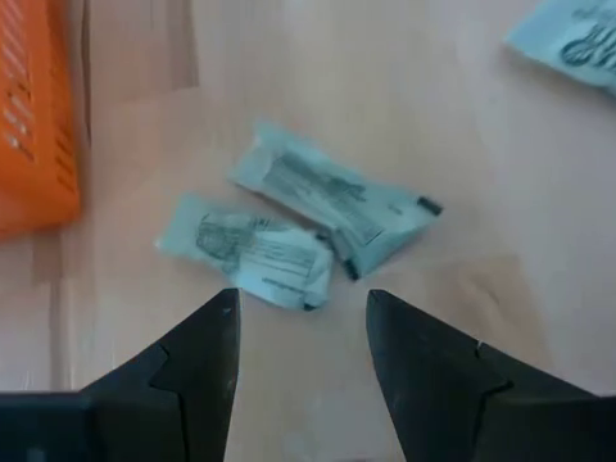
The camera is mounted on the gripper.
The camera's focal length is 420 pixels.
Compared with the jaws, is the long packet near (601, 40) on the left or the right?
right
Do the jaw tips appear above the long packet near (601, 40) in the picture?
no
